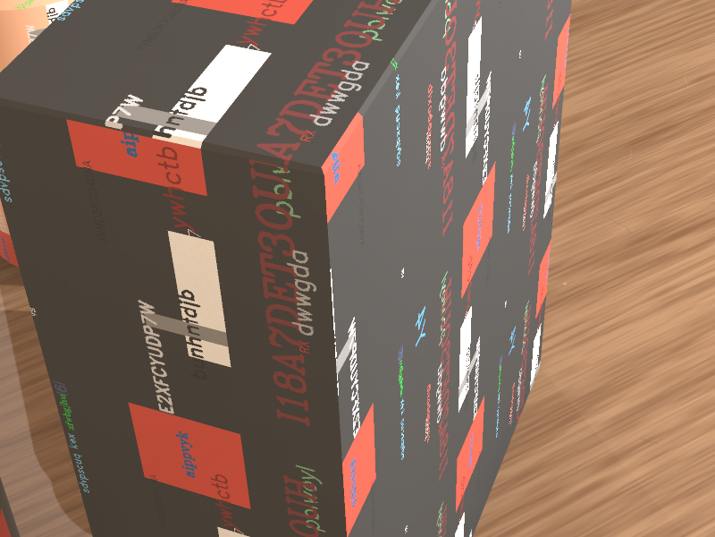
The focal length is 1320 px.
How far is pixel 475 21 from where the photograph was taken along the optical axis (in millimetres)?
265

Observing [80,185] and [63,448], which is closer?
[80,185]

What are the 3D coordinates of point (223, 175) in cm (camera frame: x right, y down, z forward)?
(-2.1, -1.5, 20.9)

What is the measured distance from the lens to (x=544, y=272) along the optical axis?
41.7 centimetres

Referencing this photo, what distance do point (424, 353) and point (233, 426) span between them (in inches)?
2.15

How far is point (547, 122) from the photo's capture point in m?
0.364

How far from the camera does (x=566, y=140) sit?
1.796 feet

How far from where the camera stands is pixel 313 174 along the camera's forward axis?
20.2cm

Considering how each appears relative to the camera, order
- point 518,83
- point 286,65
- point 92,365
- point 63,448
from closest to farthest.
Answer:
point 286,65, point 92,365, point 518,83, point 63,448

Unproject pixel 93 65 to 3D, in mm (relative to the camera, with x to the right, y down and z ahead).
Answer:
(-45, -34, 224)

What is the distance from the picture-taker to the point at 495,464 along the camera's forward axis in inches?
16.15

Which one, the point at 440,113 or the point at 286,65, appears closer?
the point at 286,65

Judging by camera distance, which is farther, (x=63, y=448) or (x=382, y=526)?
(x=63, y=448)

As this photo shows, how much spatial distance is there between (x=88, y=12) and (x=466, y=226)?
10.3 cm

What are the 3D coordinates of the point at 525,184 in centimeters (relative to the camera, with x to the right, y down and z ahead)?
(4.5, -2.2, 35.5)

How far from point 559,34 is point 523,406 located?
0.449 ft

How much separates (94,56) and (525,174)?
0.507 feet

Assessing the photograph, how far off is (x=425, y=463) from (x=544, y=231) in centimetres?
11.0

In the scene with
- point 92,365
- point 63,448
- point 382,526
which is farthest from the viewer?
point 63,448

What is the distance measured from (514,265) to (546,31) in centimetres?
6.6

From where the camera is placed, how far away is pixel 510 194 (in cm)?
33.8

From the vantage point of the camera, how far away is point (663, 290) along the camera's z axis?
479 millimetres

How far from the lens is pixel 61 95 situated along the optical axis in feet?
0.714
